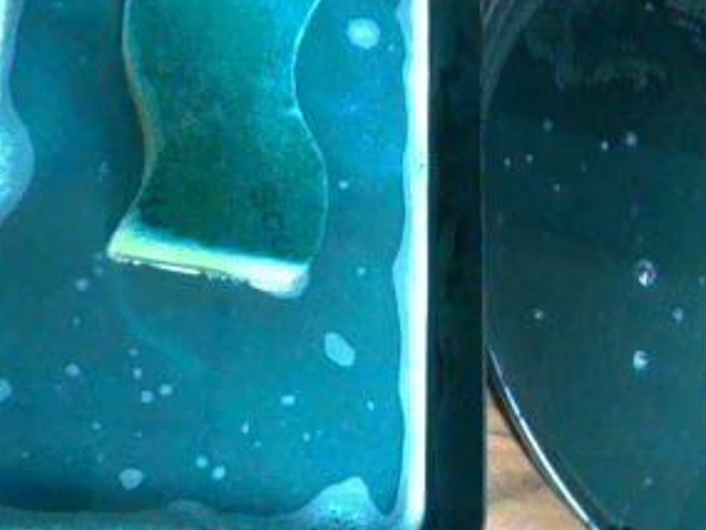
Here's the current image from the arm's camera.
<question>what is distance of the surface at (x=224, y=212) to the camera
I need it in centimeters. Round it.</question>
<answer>27 cm.</answer>
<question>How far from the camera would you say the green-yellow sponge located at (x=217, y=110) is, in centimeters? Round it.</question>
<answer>28 cm.</answer>
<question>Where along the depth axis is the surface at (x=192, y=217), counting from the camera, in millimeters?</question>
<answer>266 mm.</answer>
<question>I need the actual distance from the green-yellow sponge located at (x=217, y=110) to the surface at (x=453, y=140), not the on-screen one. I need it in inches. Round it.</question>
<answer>4 in.</answer>
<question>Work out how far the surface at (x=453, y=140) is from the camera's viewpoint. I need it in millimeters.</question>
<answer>321 mm.</answer>
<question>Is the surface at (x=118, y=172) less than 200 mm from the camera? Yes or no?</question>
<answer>No.</answer>
